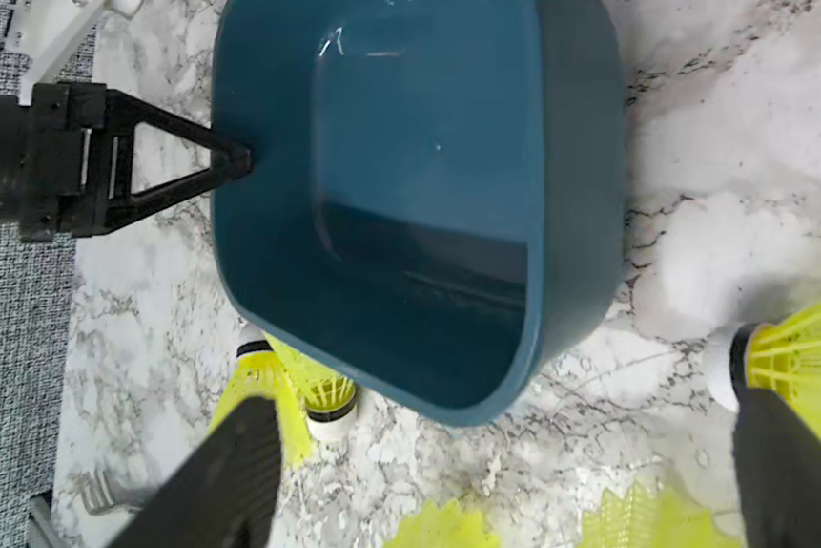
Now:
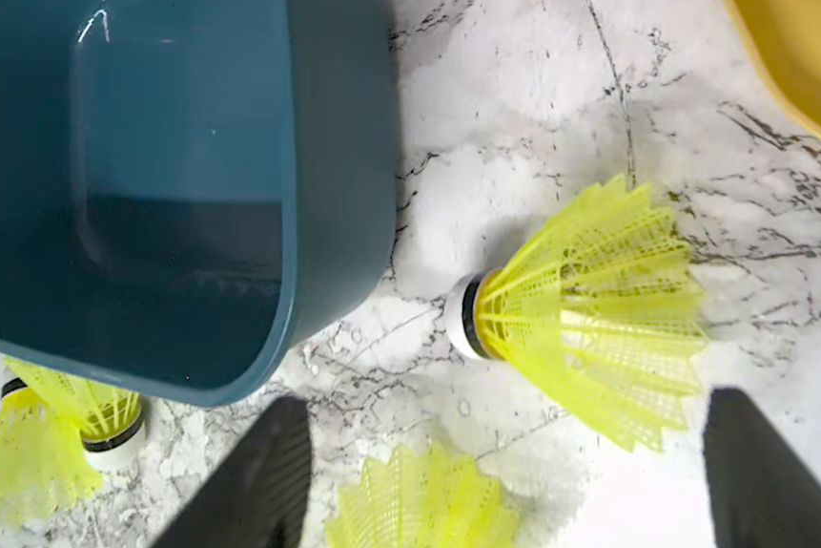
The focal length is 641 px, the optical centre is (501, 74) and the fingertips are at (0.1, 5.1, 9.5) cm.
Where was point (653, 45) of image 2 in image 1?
out of view
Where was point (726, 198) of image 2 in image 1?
out of view
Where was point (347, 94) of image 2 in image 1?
[588, 133]
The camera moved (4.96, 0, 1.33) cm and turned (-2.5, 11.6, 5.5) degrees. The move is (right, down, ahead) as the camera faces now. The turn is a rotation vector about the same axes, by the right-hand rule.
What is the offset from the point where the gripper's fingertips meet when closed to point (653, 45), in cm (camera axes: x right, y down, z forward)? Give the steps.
In image 1: out of view, so can't triangulate
Depth ≈ 20.1 cm
Right of the camera = (x - centre x) × depth / focal length = (653 - 501) × 20.1 / 641 = 4.8 cm
Down from the camera = (y - centre y) × depth / focal length = (45 - 74) × 20.1 / 641 = -0.9 cm
From the fingertips = (right, down, depth) - fingertips = (4.8, -0.9, 20.1) - (0.1, 5.1, 9.5) = (4.7, -6.0, 10.6) cm
Between the fingers? no
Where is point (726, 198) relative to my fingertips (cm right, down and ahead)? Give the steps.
In image 1: out of view, so can't triangulate
Depth ≈ 19.0 cm
Right of the camera ≈ 6.7 cm
Down from the camera ≈ 3.4 cm
From the fingertips = (right, down, depth) - fingertips = (6.7, 3.4, 19.0) - (0.1, 5.1, 9.5) = (6.6, -1.7, 9.5) cm
Between the fingers? no
